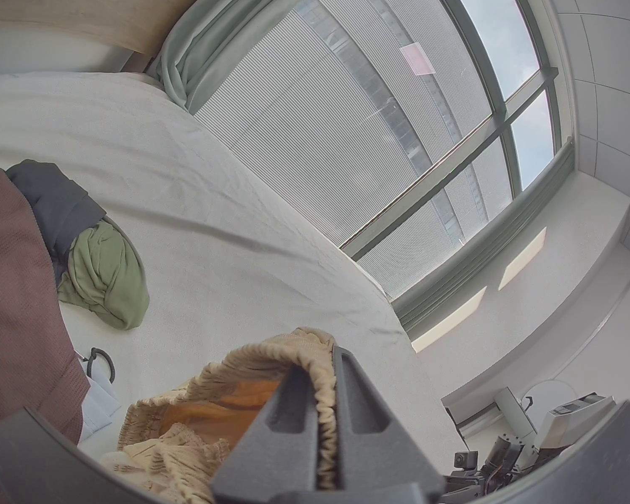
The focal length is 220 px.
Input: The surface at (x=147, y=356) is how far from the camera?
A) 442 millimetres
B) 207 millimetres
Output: B
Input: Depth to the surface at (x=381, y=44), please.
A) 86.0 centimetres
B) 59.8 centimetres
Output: A
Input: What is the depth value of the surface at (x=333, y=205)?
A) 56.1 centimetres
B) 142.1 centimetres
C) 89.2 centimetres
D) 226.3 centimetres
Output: B
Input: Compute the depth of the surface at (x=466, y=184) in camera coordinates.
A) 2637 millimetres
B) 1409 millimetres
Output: B
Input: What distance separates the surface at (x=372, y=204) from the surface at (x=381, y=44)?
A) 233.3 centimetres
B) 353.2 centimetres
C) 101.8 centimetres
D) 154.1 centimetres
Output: C
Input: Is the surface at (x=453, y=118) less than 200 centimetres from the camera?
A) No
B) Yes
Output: B
